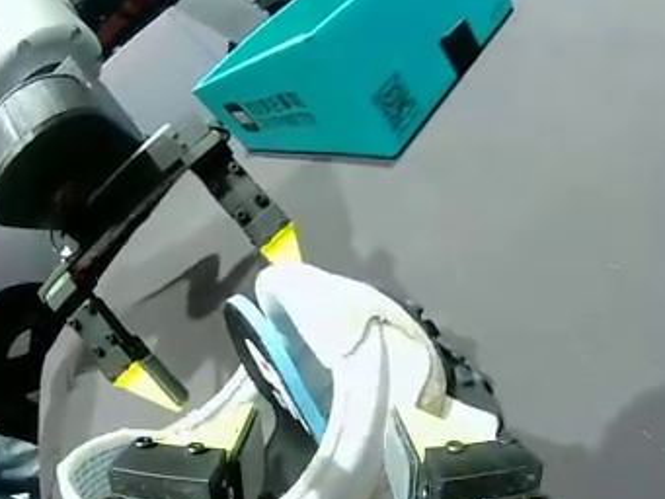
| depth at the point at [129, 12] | 200.4 centimeters |
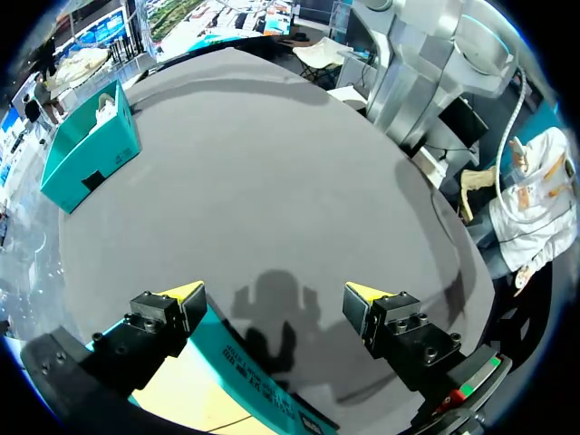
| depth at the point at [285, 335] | 26.1 centimeters |
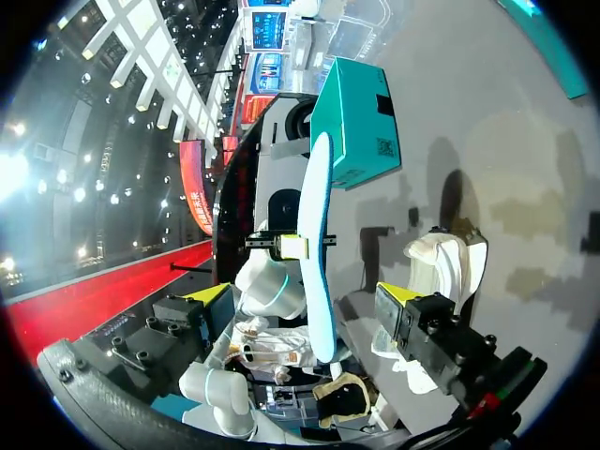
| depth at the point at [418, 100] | 31.0 centimeters |
